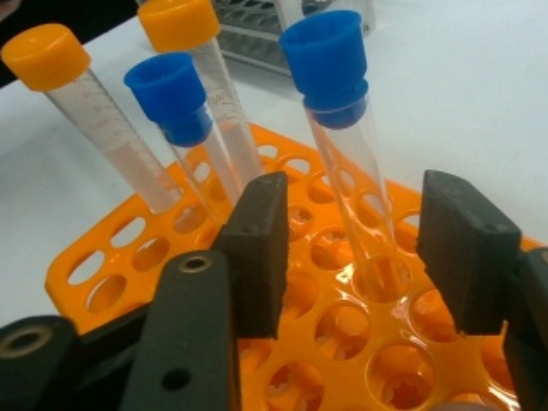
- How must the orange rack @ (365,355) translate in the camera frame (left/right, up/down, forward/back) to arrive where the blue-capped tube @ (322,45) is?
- 1.2 centimetres to the left, 7.4 centimetres up and 4.3 centimetres back
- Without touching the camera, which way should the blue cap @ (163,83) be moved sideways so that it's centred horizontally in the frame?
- right
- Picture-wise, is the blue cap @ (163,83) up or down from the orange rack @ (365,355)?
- up
